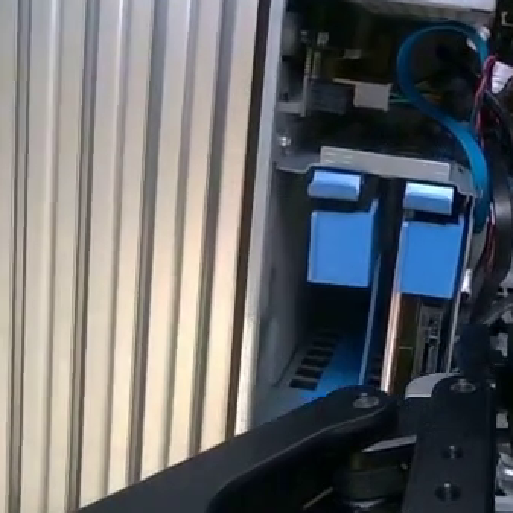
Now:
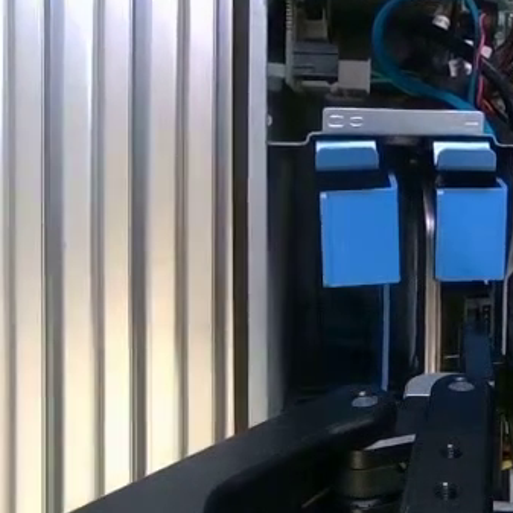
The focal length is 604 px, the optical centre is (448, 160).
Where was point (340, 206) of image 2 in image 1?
[326, 223]
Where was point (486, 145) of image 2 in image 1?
[449, 190]
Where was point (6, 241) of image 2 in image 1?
[115, 169]
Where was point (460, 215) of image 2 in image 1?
[420, 244]
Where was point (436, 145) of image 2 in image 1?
[408, 185]
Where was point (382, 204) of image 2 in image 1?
[361, 226]
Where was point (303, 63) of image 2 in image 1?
[317, 100]
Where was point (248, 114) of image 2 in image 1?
[258, 152]
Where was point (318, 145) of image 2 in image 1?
[316, 174]
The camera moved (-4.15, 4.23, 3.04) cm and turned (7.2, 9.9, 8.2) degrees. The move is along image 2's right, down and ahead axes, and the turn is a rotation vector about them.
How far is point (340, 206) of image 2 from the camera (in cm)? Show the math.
In image 1: (326, 223)
Lens distortion: small
Without the rotation = (326, 223) rotated by (-7.2, -9.9, -8.2) degrees = (225, 333)
Parallax in y = 333 - 206 = 127 px
Pixels from centre = 333 - 160 = 173 px
Depth = (focal length · move down - pixels from centre · move ahead) / parallax = (604 · 4.23 - 173 · 3.04) / 127 = (2554.92 - 525.92) / 127 = 2029 / 127 = 16.0 cm
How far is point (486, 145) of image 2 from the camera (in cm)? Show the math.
In image 1: (449, 190)
Lens distortion: small
Without the rotation = (449, 190) rotated by (-7.2, -9.9, -8.2) degrees = (353, 275)
Parallax in x = 353 - 486 = -133 px
Pixels from centre = 353 - 448 = -95 px
Depth = (focal length · move right - pixels from centre · move ahead) / parallax = (604 · (-4.15) - (-95) · 3.04) / (-133) = (-2506.6 - (-288.8)) / (-133) = -2217.8 / (-133) = 16.7 cm
